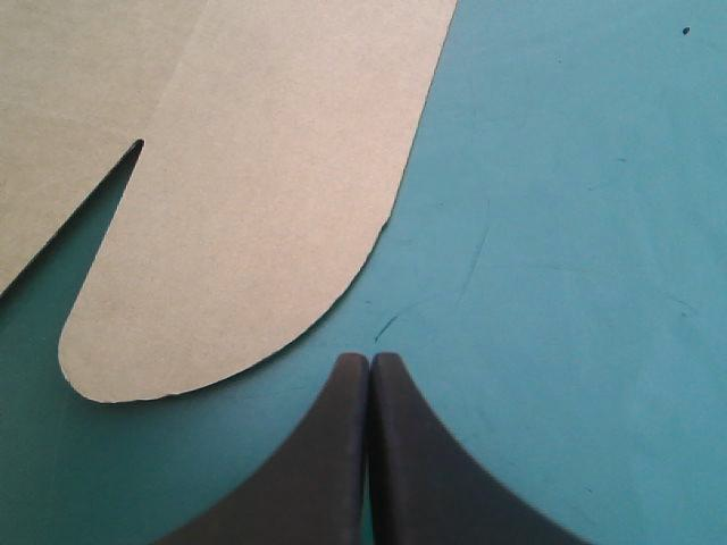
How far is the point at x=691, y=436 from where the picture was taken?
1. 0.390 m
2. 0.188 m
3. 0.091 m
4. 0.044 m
2
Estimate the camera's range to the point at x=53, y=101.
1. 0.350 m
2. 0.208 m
2
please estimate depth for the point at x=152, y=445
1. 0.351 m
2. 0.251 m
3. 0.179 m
3
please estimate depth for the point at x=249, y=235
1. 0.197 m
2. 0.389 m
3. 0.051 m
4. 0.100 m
1
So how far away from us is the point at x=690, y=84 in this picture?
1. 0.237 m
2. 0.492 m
1
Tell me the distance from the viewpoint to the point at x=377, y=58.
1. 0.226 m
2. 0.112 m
1
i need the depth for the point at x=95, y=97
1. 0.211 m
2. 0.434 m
1
